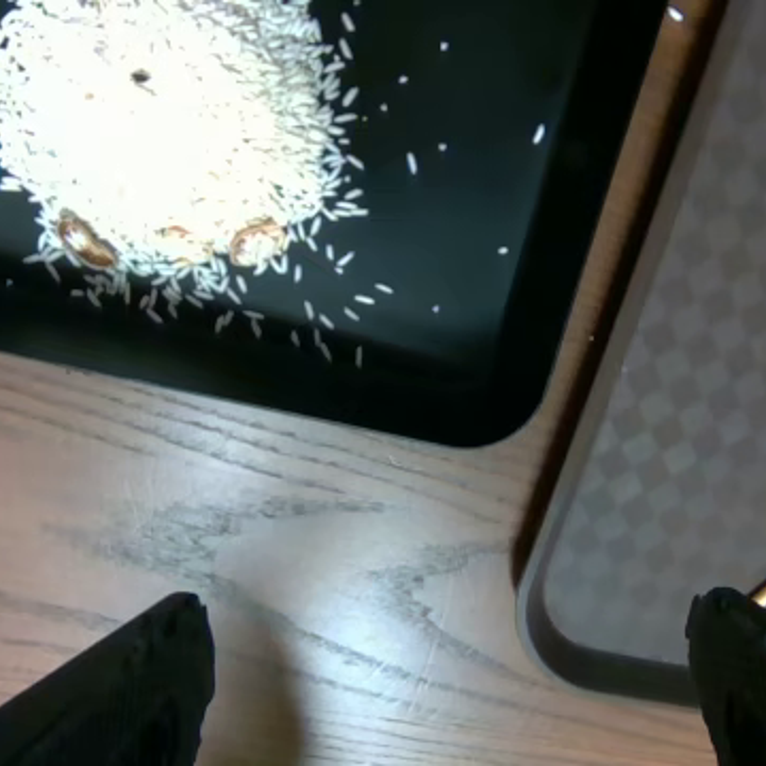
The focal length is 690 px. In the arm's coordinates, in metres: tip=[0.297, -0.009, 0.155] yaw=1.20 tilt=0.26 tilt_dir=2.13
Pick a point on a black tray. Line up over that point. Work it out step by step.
Black tray: at (541, 62)
Going straight down, the gripper lands at: (373, 367)
Offset right in the image ~ 0.058 m
Offset up in the image ~ 0.104 m
Image right, in the arm's axes = (cos(yaw), sin(yaw)) = (cos(1.20), sin(1.20)) = (0.362, 0.932)
Image up, in the arm's axes = (-sin(yaw), cos(yaw)) = (-0.932, 0.362)
Move = offset right * image right + offset up * image up = 0.058 * (0.362, 0.932) + 0.104 * (-0.932, 0.362) = (-0.076, 0.092) m
Target = tip + move = (0.297, -0.009) + (-0.076, 0.092) = (0.221, 0.083) m
Distance to move = sqrt((-0.076)**2 + 0.092**2) = 0.119 m
Lined up before moving (within 0.02 m)? 0.119 >= 0.02, so no
